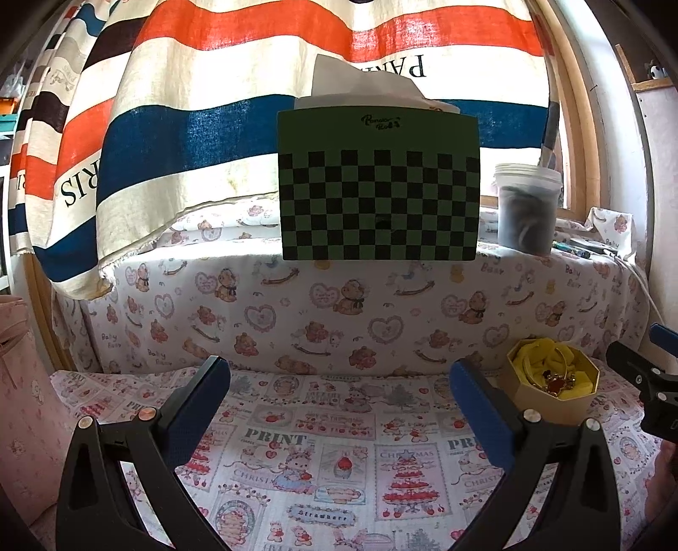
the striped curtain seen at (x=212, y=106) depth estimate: 194 millimetres
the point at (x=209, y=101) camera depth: 190 millimetres
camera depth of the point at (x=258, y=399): 240 millimetres
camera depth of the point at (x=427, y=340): 263 millimetres
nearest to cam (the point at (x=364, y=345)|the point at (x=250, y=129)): the point at (x=250, y=129)
